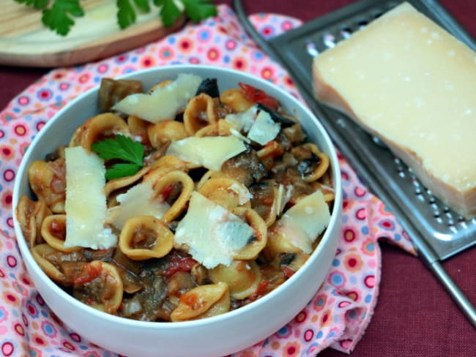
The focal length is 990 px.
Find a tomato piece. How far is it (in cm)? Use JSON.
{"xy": [259, 96], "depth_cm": 49.4}
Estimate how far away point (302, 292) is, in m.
0.432
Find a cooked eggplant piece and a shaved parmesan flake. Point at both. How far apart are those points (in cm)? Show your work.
Cooked eggplant piece: at (244, 167), depth ~ 45.6 cm
Shaved parmesan flake: at (86, 201), depth ~ 44.5 cm
Offset across the image ~ 7.3 cm
Depth offset = 45.6 - 44.5 = 1.1 cm
Total distance = sqrt(offset across the image**2 + depth offset**2) = sqrt(7.3**2 + 1.1**2) = 7.4 cm
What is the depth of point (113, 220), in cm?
44.2
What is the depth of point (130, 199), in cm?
44.3
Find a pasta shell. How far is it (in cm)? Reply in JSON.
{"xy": [99, 129], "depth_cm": 47.9}
